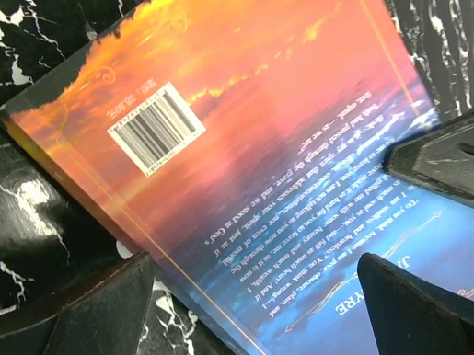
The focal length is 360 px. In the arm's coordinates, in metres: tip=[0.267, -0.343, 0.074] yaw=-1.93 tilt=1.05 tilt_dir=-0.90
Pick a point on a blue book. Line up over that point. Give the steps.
Blue book: pixel (222, 128)
Where the gripper would land: (228, 257)
Gap right in the image ≈ -0.010 m
Gap up in the image ≈ 0.057 m
Image right, in the arm's axes = (cos(yaw), sin(yaw)) = (cos(-1.93), sin(-1.93)) = (-0.352, -0.936)
Image up, in the arm's axes = (-sin(yaw), cos(yaw)) = (0.936, -0.352)
Move = gap right × image right + gap up × image up = -0.010 × (-0.352, -0.936) + 0.057 × (0.936, -0.352) = (0.057, -0.011) m
New position = tip + move = (0.267, -0.343) + (0.057, -0.011) = (0.324, -0.354) m
Distance to move = √(0.057² + (-0.011)²) = 0.058 m
Lined up before the move (within 0.02 m)? 0.058 ≥ 0.02, so no
